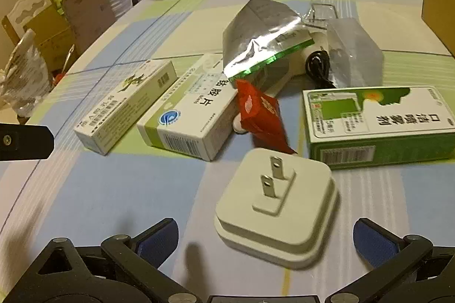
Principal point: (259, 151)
xyz of the red packet relative to the camera, in millimeters, axes x right, y down, z forward.
-3, -31, 192

With the camera at the origin and axes x right, y down, z forward, what are the coordinates of the white plug adapter in millimeters?
6, 29, 143

